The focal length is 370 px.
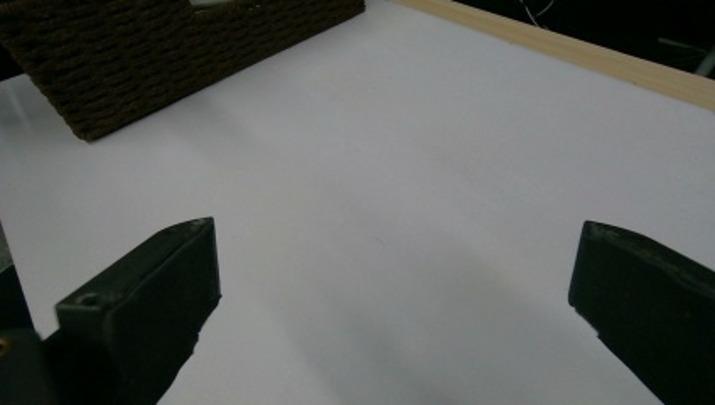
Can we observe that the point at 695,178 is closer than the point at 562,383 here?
No

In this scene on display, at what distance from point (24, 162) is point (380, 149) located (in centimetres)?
33.0

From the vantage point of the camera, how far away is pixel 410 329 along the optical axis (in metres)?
0.21

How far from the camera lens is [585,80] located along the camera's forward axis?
0.36m

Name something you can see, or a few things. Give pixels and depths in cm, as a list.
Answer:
- basket (127,51): 33.5 cm

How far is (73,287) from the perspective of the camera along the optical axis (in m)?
0.25

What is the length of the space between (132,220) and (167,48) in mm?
180

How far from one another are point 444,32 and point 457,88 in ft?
0.40

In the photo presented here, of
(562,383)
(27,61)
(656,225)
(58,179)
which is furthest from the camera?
(58,179)

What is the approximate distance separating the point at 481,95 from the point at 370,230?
0.622ft

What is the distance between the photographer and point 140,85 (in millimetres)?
354

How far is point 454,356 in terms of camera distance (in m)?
0.20

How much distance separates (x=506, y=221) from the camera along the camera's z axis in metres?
0.26

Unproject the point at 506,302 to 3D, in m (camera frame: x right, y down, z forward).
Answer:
(0.090, 0.060, 0.219)

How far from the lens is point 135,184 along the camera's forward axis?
12.16 inches

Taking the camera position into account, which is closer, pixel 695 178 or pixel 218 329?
pixel 218 329

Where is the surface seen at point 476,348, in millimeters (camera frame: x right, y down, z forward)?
(66, 81, 203)

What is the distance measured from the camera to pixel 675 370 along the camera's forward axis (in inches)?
2.53
